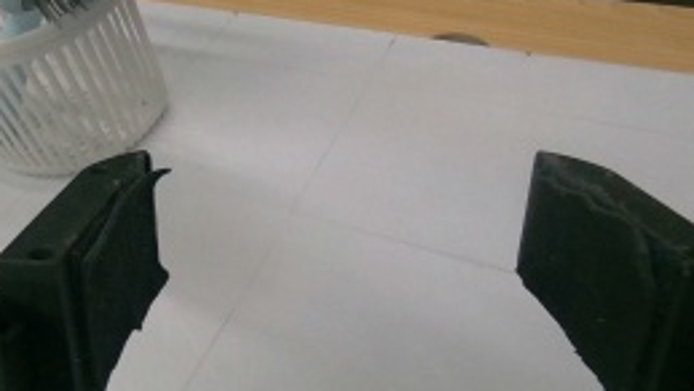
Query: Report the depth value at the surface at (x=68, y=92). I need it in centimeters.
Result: Measured from the camera, the surface at (x=68, y=92) is 27.1cm away.
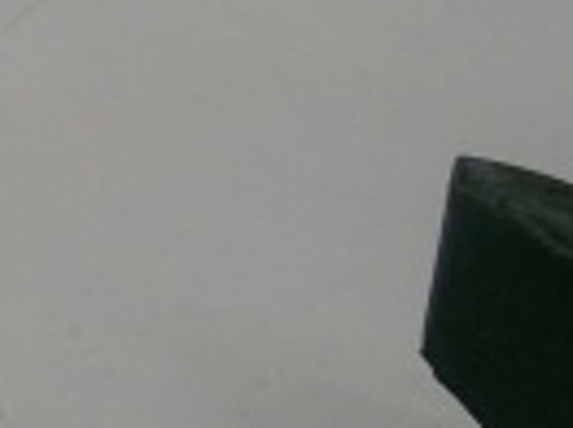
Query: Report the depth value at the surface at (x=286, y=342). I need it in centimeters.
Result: Measured from the camera, the surface at (x=286, y=342) is 18.4cm away.
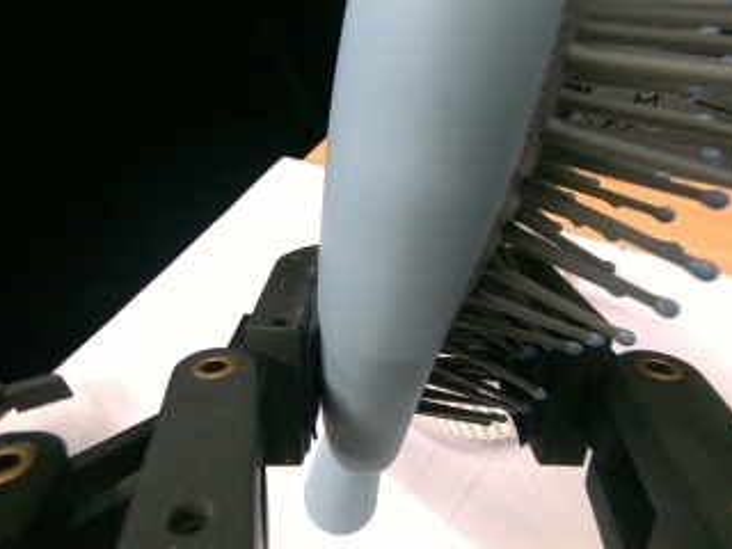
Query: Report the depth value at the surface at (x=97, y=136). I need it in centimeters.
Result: Measured from the camera, the surface at (x=97, y=136) is 99.8cm away.
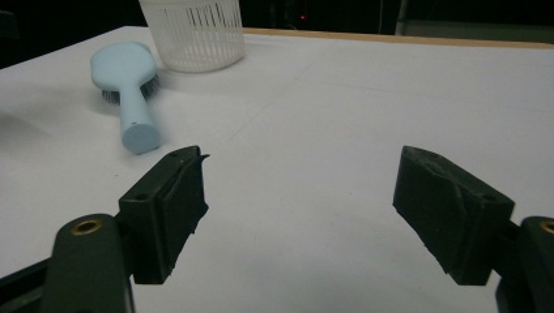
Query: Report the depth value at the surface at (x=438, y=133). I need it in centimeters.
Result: Measured from the camera, the surface at (x=438, y=133) is 22.7cm away.
